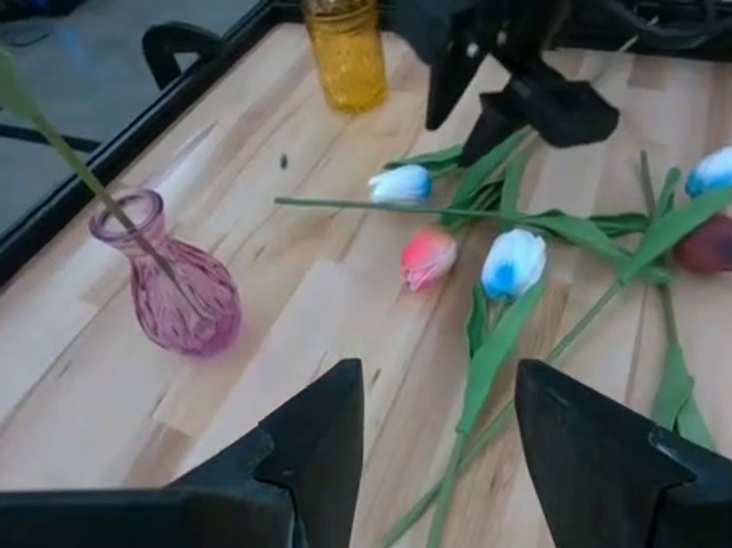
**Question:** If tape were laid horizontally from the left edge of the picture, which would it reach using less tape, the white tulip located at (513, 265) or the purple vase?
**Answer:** The purple vase.

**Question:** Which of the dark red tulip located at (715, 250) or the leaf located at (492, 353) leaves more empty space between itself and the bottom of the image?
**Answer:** The dark red tulip.

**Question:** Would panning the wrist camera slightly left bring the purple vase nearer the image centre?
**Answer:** Yes.

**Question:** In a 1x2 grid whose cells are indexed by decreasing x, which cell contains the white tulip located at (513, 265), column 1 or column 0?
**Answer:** Column 0.

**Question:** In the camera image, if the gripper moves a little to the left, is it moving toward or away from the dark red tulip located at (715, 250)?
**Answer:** Away from.

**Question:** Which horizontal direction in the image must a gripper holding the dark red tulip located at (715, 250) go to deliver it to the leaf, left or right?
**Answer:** Left.

